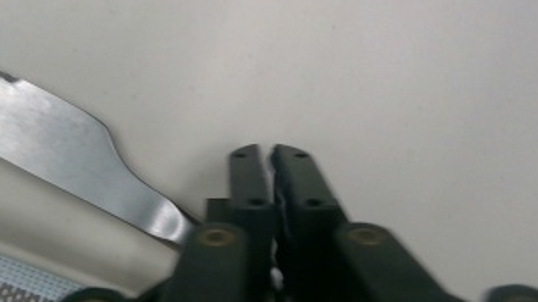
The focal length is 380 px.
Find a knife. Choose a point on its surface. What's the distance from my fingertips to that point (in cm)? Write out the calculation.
Where the fingertips would meet: pixel (257, 176), depth ≈ 10.8 cm
Knife: pixel (25, 130), depth ≈ 10.2 cm
Forward = object depth - fingertip depth = 10.2 - 10.8 = -0.6 cm
Right of the fingertips ≈ -6.3 cm
Down from the fingertips ≈ -1.2 cm
Total distance = √(forward² + right² + down²) = √((-0.6)² + (-6.3)² + (-1.2)²) = 6.4 cm
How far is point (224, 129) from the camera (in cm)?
11.2
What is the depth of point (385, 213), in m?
0.12
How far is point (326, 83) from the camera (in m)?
0.12
